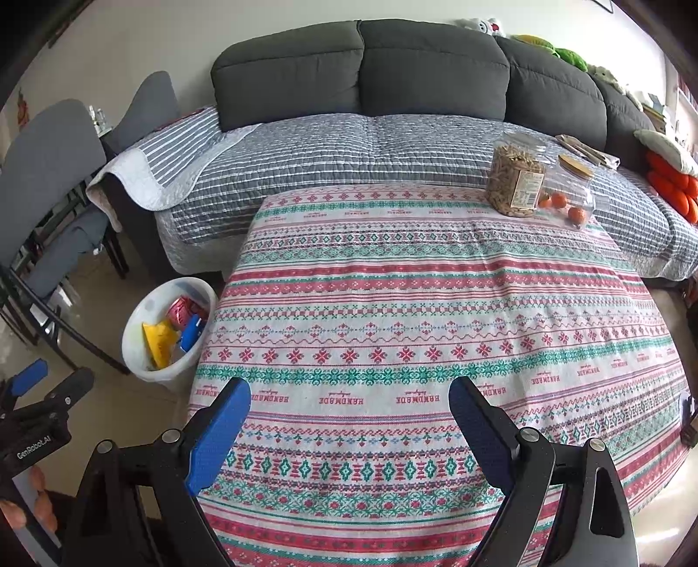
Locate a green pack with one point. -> not in this picture
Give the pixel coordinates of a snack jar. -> (517, 181)
